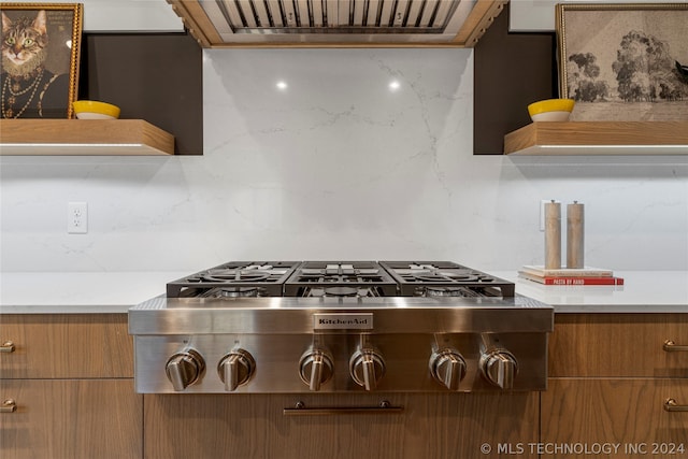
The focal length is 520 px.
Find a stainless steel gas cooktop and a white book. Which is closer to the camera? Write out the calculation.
Stainless steel gas cooktop: pixel (339, 329), depth ≈ 116.0 cm
White book: pixel (567, 271), depth ≈ 154.6 cm
Comparison: 116.0 < 154.6
Answer: stainless steel gas cooktop
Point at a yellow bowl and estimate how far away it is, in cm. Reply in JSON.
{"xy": [550, 110], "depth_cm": 162.1}
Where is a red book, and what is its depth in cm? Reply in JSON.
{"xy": [572, 280], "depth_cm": 153.0}
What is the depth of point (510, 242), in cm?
187.6
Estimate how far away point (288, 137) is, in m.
1.859
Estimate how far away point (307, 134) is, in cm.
185.9
